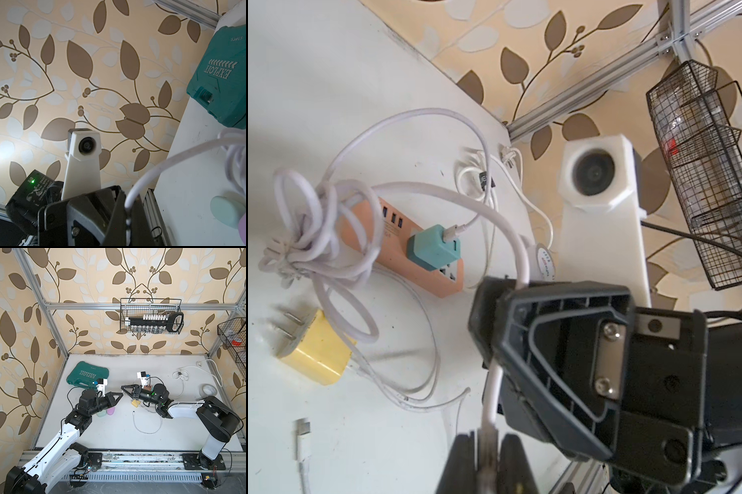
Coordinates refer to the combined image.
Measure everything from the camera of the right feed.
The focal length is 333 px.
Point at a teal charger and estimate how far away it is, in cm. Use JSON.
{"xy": [432, 247], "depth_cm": 34.2}
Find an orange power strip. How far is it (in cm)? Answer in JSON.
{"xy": [450, 285], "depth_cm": 41.2}
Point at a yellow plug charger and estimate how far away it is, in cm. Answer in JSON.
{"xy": [316, 347], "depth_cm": 25.1}
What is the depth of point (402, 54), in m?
0.523
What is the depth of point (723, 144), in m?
0.613
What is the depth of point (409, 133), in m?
0.477
